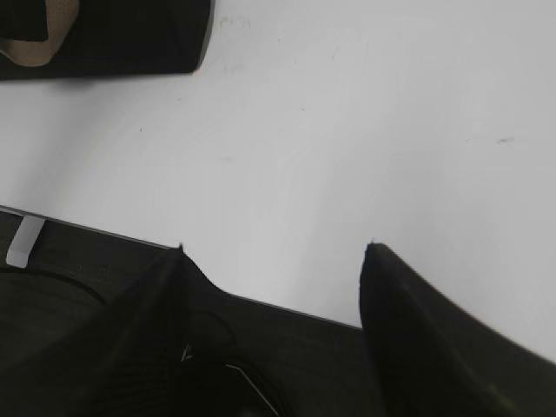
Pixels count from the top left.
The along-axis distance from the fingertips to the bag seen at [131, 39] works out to 11.7 inches.
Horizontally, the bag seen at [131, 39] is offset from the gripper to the left.
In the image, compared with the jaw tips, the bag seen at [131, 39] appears higher.
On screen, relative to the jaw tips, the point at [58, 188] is higher.
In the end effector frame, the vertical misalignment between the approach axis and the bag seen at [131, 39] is 1.6 inches up.
